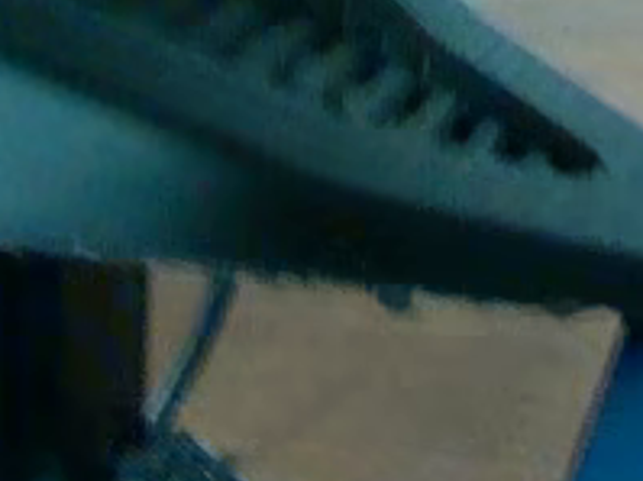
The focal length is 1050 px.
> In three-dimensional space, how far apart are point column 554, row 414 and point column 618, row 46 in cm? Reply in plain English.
20.9 centimetres or so.
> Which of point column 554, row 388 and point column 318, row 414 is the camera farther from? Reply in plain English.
It's point column 318, row 414.
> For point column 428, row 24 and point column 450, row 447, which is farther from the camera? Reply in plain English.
Point column 450, row 447 is the farther one.
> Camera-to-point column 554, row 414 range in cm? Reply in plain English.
Depth: 35.4 centimetres.
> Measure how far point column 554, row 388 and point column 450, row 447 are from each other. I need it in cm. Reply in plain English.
Somewhere around 4.1 centimetres.
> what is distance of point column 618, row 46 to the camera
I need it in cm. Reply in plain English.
Depth: 48.3 centimetres.
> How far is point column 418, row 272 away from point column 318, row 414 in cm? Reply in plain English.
Somewhere around 34.9 centimetres.
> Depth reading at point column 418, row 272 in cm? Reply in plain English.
7.8 centimetres.
